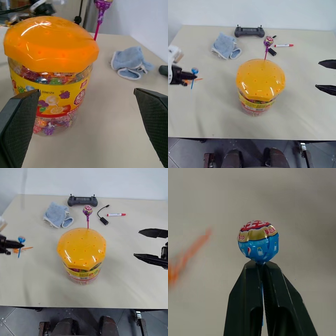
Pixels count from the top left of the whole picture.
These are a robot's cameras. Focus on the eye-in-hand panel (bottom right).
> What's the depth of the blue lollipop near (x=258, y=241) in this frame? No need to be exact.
Somewhere near 0.08 m.
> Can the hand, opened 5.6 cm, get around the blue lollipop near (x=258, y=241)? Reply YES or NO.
YES
